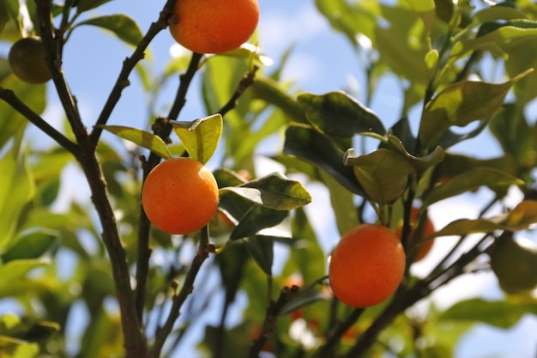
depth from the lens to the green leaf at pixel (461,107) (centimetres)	47.4
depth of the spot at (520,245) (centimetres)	55.6
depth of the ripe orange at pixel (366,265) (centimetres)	45.0
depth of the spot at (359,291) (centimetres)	45.1
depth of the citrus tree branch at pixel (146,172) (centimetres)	45.1
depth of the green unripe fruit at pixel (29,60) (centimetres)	46.6
